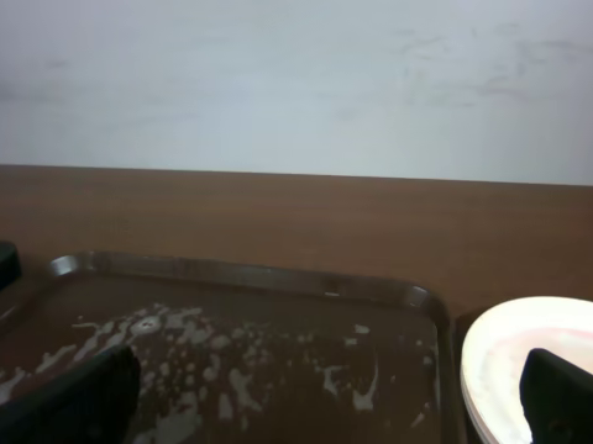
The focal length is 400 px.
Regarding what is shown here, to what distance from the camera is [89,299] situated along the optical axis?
15.74 inches

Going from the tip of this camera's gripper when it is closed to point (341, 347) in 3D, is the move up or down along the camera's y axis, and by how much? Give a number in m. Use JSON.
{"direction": "down", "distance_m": 0.066}

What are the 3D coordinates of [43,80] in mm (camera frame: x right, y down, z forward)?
(-405, -228, 673)

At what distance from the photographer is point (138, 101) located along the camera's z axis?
0.653 meters

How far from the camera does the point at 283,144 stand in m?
0.634

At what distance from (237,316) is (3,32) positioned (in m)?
0.619

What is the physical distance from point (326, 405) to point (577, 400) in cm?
22.7

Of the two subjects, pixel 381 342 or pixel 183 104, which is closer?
pixel 381 342

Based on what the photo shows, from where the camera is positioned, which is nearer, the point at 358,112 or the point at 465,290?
the point at 465,290

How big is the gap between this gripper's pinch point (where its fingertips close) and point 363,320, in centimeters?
26.1

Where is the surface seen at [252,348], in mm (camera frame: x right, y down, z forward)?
(-35, 102, 327)

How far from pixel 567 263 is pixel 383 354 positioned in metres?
0.239

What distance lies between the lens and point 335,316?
35.3 centimetres

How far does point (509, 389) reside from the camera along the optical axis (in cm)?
26.9

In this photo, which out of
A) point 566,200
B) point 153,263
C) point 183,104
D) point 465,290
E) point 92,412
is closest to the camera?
point 92,412

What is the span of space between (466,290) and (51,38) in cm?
69.0

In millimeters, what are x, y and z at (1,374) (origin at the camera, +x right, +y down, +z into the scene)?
(-226, 117, 325)

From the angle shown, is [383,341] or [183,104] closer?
[383,341]

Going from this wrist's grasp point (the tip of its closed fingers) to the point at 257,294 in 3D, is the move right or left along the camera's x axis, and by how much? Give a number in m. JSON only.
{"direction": "left", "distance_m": 0.044}

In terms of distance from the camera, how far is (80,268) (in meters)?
0.446

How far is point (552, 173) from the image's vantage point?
561 mm

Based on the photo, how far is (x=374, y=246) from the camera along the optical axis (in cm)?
45.2

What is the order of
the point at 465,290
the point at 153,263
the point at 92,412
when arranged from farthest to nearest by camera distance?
1. the point at 153,263
2. the point at 465,290
3. the point at 92,412

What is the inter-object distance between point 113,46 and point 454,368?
0.635 m

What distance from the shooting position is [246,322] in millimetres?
354

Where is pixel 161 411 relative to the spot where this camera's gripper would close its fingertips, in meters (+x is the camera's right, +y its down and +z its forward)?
(-0.100, 0.096, 0.188)

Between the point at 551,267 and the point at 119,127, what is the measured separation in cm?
65.8
